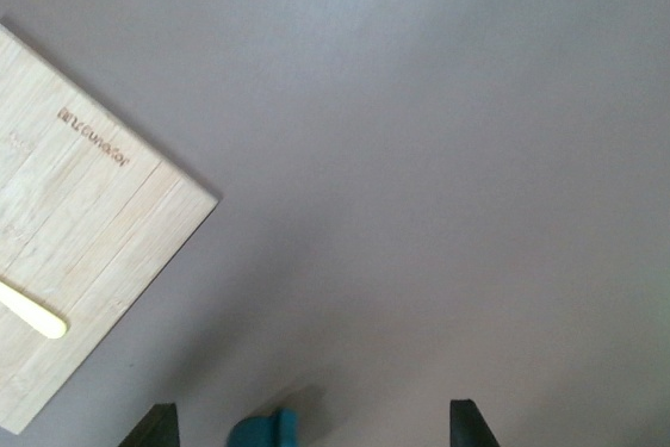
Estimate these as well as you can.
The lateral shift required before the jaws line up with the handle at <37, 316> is 29 centimeters to the left.
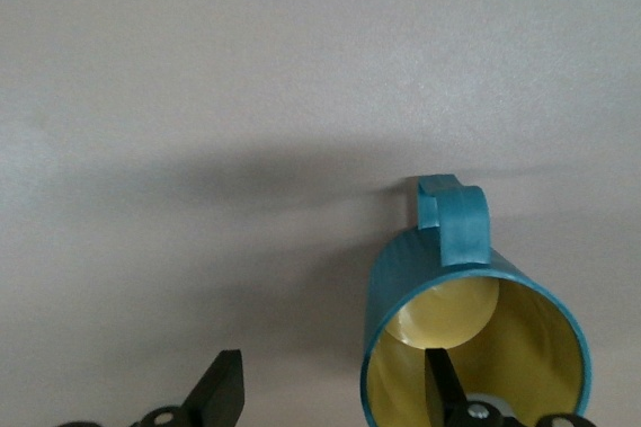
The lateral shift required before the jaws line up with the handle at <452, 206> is 4 centimeters to the right.
